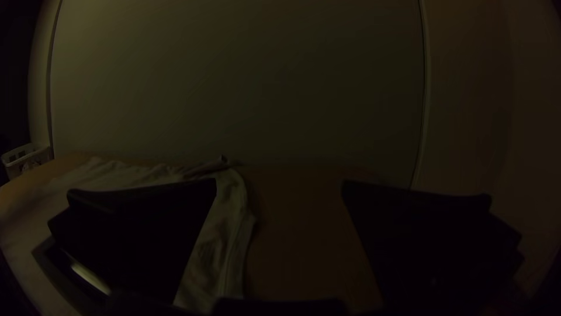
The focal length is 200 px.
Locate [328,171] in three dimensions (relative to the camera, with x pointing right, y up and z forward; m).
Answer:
(0.133, -0.103, 0.533)

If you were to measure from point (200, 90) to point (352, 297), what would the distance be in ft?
1.966

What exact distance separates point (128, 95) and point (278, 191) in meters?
0.599

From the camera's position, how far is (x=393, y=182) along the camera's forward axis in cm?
65.4

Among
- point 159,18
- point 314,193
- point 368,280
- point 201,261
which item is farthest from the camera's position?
point 159,18

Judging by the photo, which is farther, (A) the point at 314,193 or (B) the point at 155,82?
(B) the point at 155,82

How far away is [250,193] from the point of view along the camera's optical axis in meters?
0.408

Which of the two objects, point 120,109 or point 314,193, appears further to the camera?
point 120,109

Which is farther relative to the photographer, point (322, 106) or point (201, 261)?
point (322, 106)

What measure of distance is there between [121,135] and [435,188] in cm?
118.9

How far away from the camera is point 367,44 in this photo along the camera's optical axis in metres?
0.537

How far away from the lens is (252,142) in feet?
1.964

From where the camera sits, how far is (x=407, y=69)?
0.556m

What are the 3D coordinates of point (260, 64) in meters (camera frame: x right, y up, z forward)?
(-0.053, 0.196, 0.547)

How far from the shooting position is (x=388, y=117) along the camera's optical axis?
1.948 feet

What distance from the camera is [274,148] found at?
0.605 m

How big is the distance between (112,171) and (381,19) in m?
0.962

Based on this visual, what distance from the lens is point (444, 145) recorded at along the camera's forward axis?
534mm

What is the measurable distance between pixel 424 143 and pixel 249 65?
0.674 metres

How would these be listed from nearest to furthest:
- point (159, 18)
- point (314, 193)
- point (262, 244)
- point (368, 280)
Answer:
point (368, 280) < point (262, 244) < point (314, 193) < point (159, 18)

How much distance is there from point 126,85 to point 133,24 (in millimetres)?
223

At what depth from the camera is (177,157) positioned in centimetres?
60.1

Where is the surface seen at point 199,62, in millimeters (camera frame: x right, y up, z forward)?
(-238, 211, 540)
